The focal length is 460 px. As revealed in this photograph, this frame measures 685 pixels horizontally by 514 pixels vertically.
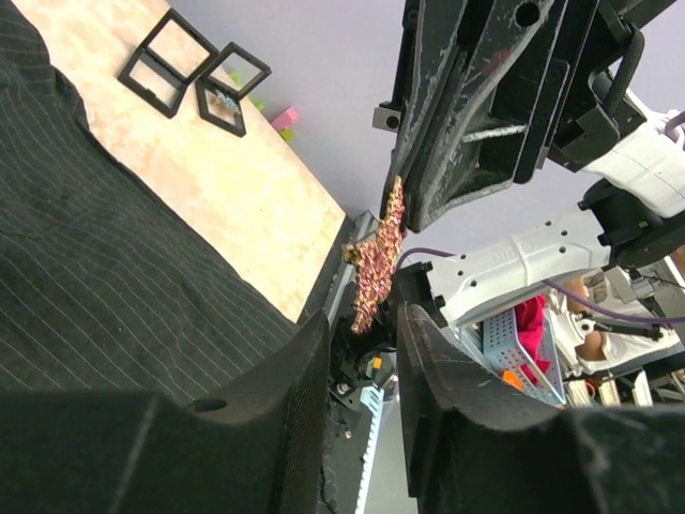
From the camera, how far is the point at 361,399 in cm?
58.3

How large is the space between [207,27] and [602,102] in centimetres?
67.7

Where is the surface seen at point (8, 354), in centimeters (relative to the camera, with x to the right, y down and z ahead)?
(-21.7, 6.4, 31.0)

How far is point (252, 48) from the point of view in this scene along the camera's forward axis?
0.76 metres

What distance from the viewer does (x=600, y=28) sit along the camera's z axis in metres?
0.25

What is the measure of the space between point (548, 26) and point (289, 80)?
0.67 meters

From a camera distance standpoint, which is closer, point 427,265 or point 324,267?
point 427,265

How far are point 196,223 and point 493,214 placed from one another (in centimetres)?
53.3

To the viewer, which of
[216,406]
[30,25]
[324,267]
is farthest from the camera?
[324,267]

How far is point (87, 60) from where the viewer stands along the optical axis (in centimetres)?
50.6

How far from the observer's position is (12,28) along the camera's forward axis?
394mm

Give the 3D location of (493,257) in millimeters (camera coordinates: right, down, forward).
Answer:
(173, 1, 519)

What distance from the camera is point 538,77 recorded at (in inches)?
6.79

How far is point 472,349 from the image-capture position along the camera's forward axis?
0.94m

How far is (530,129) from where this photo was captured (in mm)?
183

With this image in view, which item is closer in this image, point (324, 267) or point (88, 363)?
point (88, 363)

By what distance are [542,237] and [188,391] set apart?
0.39 m

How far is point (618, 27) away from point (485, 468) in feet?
0.91

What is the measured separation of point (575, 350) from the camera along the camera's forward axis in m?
1.46

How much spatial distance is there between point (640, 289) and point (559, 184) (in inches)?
15.46

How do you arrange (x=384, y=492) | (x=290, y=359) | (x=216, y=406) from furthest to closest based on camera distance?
1. (x=384, y=492)
2. (x=290, y=359)
3. (x=216, y=406)

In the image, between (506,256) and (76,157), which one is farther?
(506,256)

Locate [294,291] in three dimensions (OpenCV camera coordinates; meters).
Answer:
(-0.059, 0.044, 0.592)
